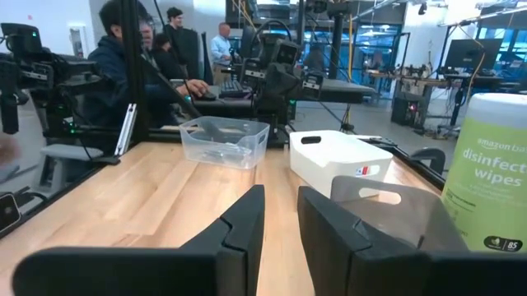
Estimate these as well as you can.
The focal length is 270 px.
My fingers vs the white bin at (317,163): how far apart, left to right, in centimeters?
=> Right by 9.5 cm
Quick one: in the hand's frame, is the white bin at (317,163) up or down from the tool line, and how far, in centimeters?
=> Down by 14.6 cm
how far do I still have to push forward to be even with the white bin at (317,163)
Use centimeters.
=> 36.8 cm
